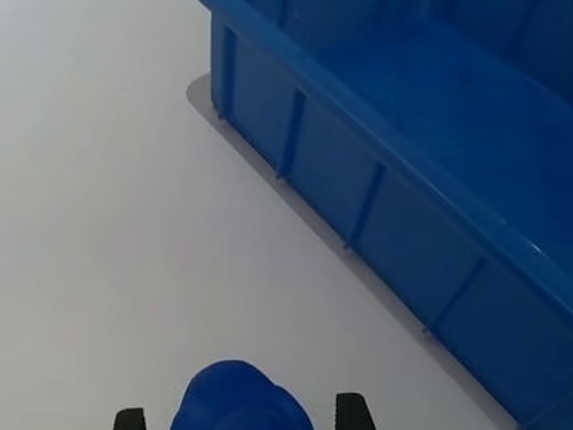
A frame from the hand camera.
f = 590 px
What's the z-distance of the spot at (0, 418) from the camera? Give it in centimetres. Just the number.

18

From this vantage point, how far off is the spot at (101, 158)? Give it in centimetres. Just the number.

26

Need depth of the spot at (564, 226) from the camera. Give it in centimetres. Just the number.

27

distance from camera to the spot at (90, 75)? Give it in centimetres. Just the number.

29

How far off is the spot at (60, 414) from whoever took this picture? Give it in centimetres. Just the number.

19

